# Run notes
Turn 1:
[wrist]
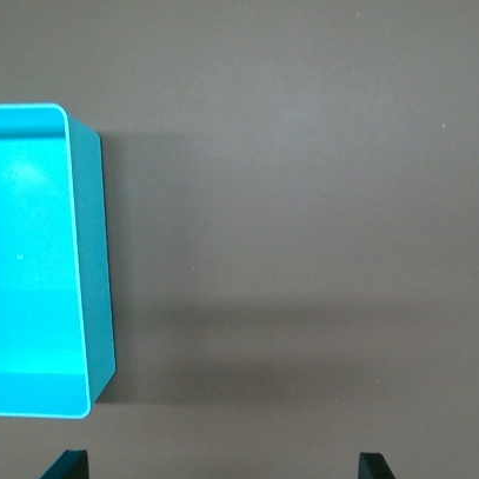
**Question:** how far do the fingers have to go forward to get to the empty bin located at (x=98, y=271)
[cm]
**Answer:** 35.3

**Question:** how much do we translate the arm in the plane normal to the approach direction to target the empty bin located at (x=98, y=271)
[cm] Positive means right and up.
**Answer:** -16.6, 5.0

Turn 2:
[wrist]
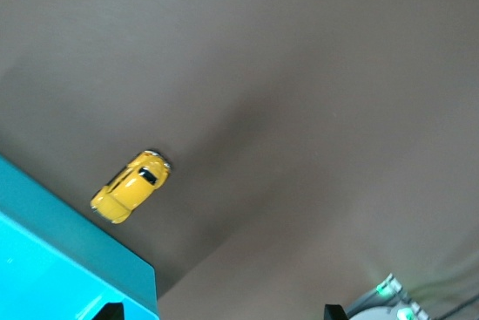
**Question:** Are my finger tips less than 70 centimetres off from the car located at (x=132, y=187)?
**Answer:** yes

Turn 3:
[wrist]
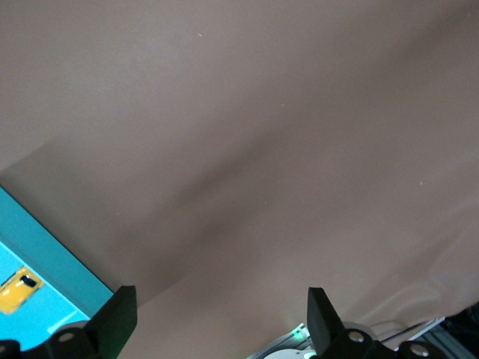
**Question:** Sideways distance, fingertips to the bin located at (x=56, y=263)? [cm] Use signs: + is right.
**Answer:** -28.1

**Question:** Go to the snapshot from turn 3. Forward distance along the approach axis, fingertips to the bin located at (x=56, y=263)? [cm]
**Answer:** 27.9

